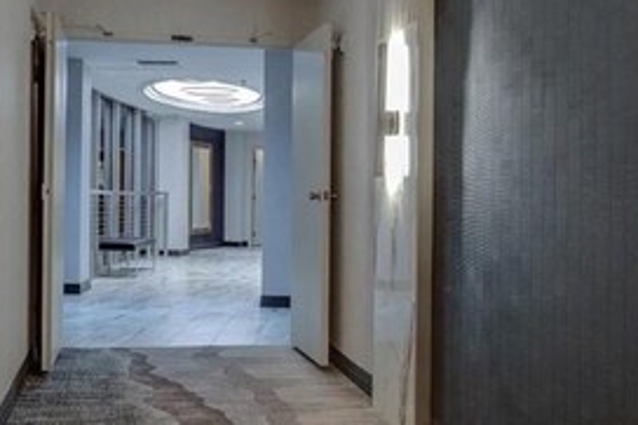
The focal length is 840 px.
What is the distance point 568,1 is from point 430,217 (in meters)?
1.38

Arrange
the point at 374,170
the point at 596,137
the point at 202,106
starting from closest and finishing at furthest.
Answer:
the point at 596,137, the point at 374,170, the point at 202,106

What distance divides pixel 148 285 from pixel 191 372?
17.1 feet

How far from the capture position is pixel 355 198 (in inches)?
206

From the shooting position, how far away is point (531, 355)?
300cm

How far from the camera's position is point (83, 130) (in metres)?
9.35

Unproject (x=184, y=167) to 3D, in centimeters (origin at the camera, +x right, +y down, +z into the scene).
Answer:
(-265, -87, 1630)

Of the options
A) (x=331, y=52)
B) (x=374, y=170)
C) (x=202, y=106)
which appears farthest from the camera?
(x=202, y=106)

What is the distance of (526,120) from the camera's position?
3060 millimetres

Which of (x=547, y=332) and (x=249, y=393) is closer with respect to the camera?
(x=547, y=332)

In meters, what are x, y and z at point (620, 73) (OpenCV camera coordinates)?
(0.86, -0.40, 2.49)

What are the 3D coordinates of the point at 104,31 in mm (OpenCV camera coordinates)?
(-1586, -1330, 6108)

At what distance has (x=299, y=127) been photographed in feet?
20.0

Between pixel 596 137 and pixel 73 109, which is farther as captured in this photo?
pixel 73 109

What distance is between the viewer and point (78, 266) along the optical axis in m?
9.17

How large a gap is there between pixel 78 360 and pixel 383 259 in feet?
7.62

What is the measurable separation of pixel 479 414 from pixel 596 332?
3.09ft

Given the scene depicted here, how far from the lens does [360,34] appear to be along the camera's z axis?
517 centimetres

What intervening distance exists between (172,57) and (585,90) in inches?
274

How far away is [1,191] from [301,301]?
103 inches

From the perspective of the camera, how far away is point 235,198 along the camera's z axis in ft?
62.1

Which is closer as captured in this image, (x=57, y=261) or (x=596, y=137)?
(x=596, y=137)

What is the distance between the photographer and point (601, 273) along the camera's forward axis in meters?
2.58
